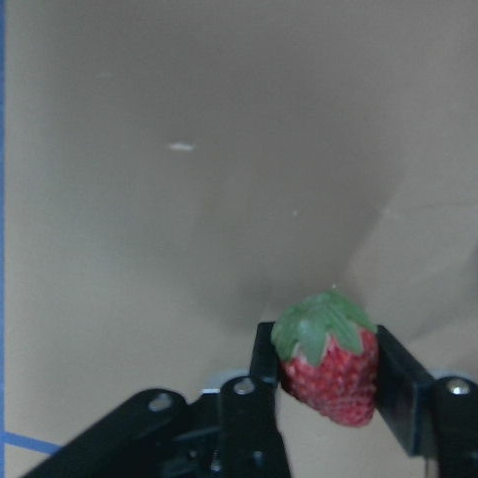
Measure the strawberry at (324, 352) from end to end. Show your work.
True size: about 3.5 cm
Opposite edges: (324, 293), (324, 414)
Size in pixels = 414 - 293 = 121 px
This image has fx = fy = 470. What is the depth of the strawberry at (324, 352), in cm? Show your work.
Depth = focal length * true size / size in pixels = 470 * 3.5 / 121 = 13.6 cm
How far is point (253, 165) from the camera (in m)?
0.123
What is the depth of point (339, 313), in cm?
13.3
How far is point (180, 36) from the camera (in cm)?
10.6
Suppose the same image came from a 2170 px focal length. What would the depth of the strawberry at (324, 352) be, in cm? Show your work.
Depth = focal length * true size / size in pixels = 2170 * 3.5 / 121 = 62.8 cm
